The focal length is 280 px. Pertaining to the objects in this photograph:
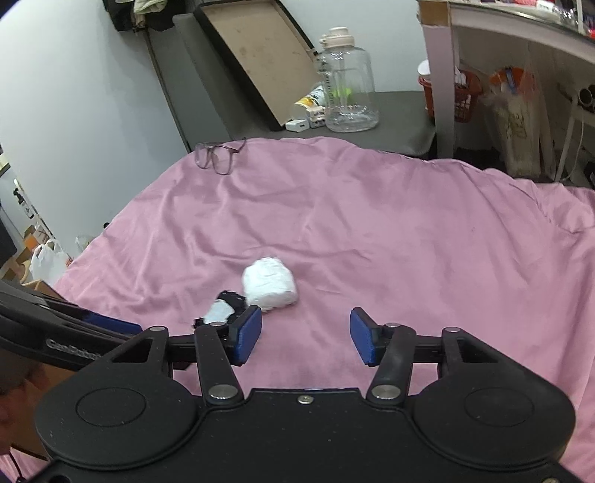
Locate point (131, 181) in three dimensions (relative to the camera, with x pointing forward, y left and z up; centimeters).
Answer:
(125.8, 93.5, 34.3)

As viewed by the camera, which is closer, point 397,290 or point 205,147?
point 397,290

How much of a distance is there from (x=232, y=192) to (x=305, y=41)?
696mm

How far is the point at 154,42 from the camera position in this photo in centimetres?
100.2

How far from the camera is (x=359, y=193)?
31.1 centimetres

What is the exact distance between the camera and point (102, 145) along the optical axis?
1051 millimetres

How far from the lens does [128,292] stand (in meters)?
0.297

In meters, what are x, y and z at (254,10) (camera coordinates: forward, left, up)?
(0.598, 0.153, 0.703)

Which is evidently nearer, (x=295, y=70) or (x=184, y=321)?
(x=184, y=321)

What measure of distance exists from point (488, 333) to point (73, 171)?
154.4 centimetres

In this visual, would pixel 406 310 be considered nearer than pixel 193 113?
Yes

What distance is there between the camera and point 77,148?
3.078 ft

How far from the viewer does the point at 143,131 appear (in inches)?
48.37

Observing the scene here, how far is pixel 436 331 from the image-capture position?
182 millimetres

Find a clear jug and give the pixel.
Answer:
(348,82)

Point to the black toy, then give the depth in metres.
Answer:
[221, 310], 0.226 metres

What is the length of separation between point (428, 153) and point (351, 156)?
0.178 m

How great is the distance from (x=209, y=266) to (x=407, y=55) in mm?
791

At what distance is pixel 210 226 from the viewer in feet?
1.125
